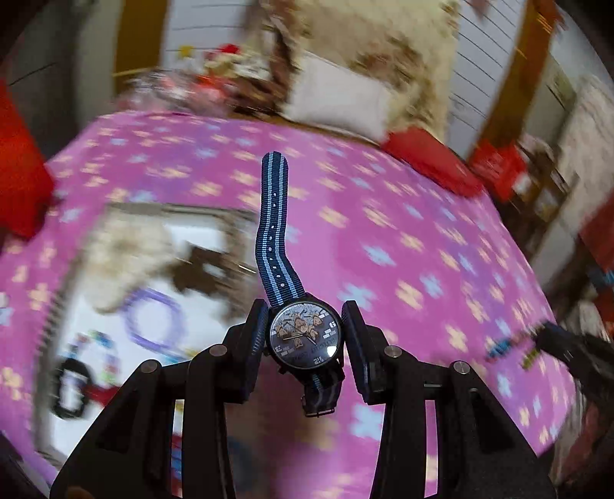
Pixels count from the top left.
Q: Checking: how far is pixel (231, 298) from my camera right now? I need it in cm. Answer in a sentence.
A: The camera sees pixel (231, 298) at a depth of 23.3 centimeters.
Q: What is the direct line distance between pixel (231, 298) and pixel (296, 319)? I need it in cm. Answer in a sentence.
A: Between pixel (231, 298) and pixel (296, 319), the distance is 14.5 centimeters.
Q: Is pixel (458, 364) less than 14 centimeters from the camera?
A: Yep.
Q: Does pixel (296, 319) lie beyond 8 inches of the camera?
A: Nope.
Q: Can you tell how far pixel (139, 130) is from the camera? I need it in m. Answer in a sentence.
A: Pixel (139, 130) lies at roughly 0.464 meters from the camera.
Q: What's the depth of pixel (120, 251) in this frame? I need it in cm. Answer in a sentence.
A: Pixel (120, 251) is at a depth of 20.3 centimeters.
